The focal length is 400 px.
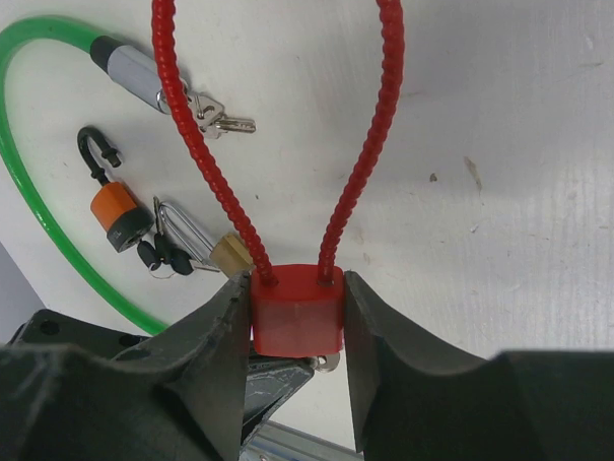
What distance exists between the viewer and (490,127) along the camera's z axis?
14.9 centimetres

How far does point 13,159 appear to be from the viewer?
36.1 centimetres

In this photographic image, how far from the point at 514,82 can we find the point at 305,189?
10.6 centimetres

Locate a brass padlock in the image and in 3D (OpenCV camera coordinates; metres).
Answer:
(230, 254), at (-0.049, 0.015, 0.252)

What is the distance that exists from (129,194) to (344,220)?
0.23 metres

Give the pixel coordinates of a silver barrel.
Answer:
(134, 68)

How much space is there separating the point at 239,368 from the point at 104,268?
1.133 ft

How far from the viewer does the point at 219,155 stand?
22.9cm

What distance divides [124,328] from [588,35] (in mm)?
477

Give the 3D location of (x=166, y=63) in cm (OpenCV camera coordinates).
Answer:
(-3.6, -4.2, 10.0)

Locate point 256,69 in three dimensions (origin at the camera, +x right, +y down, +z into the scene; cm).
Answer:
(-2.4, -7.7, 18.8)

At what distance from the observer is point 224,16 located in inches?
7.15

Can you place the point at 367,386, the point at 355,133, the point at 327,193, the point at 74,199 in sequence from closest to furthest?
the point at 367,386 < the point at 355,133 < the point at 327,193 < the point at 74,199

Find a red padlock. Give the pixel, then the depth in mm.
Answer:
(297, 310), 130 mm

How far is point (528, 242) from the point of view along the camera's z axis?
163 millimetres

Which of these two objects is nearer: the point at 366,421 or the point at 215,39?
the point at 366,421

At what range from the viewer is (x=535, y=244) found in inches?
6.38

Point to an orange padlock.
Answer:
(119, 210)

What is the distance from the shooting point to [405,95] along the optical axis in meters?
0.16

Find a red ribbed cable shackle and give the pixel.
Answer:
[367,139]

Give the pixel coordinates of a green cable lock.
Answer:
(25, 187)

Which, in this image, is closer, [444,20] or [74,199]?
[444,20]

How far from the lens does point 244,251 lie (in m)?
0.25
